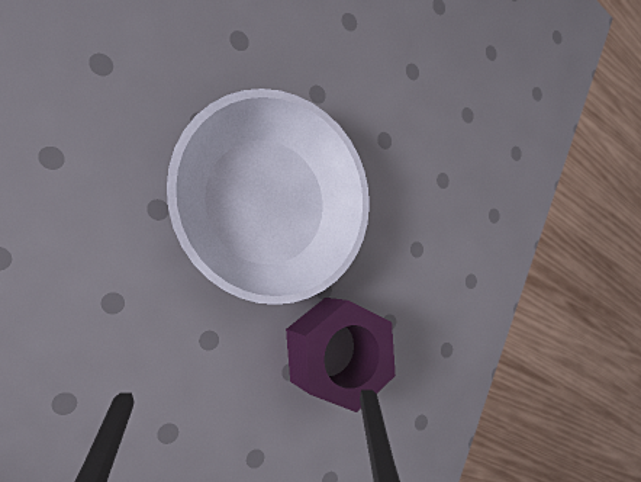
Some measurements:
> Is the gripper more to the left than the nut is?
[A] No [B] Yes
[B]
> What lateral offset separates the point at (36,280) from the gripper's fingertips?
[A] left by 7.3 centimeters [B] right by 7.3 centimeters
[A]
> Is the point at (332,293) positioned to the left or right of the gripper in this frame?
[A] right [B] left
[A]
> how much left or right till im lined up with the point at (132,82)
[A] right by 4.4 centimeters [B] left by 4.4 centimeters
[B]
